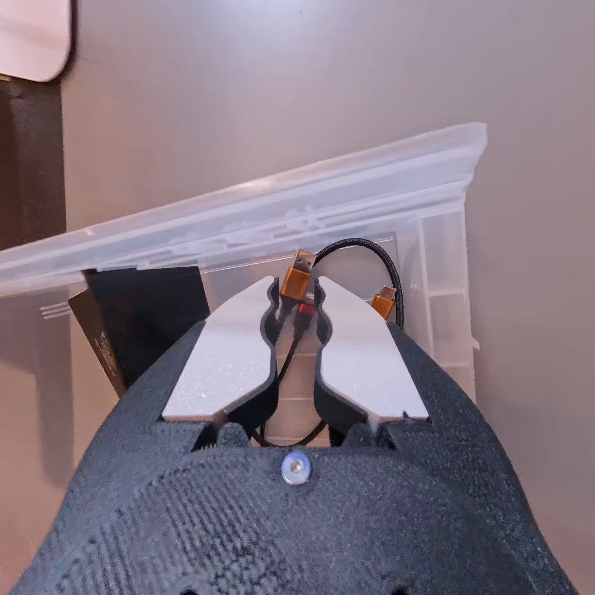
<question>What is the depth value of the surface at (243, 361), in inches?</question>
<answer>3.1 inches</answer>
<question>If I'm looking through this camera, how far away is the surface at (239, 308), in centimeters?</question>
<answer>10.2 centimeters</answer>
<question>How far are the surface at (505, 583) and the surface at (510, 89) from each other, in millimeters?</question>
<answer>180 millimeters</answer>
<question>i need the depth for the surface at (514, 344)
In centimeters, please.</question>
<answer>14.4 centimeters</answer>
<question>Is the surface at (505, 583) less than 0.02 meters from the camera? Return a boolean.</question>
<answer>False</answer>
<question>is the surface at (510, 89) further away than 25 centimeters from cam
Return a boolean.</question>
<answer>False</answer>
